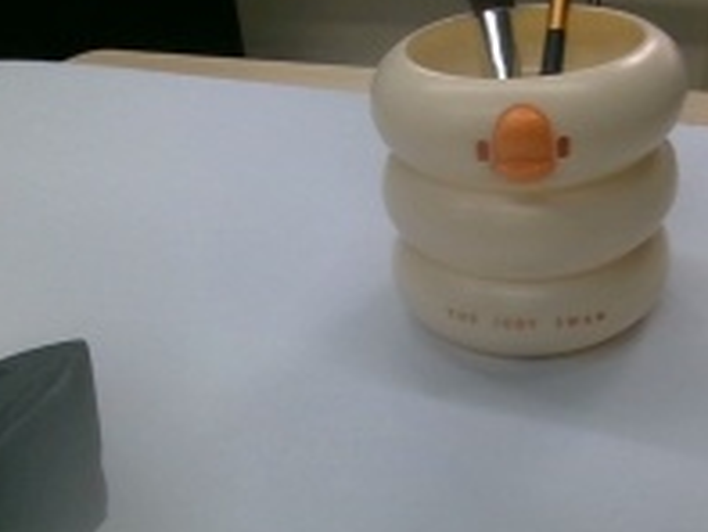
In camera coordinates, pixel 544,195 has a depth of 0.24 m.
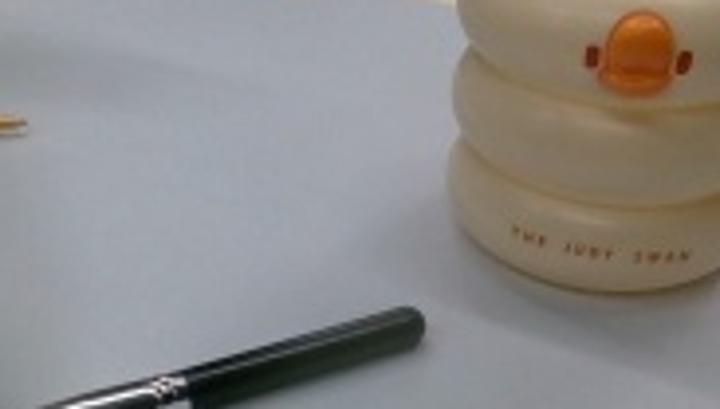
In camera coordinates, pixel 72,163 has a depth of 0.35 m.
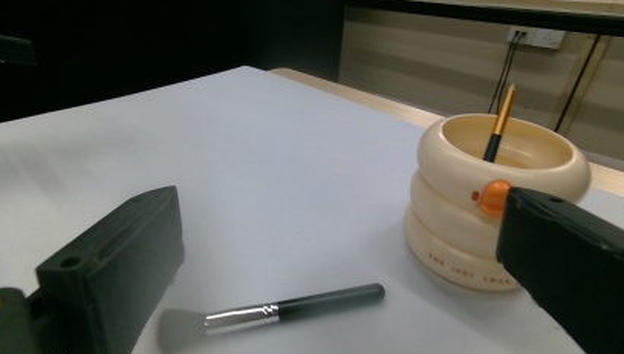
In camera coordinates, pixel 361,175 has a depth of 0.36 m.
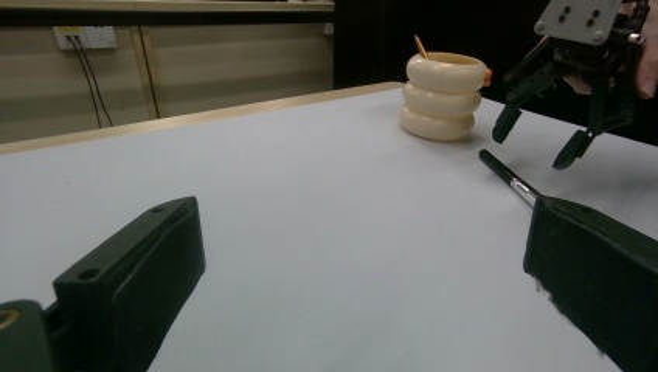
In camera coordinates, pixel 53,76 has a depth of 1.17 m.
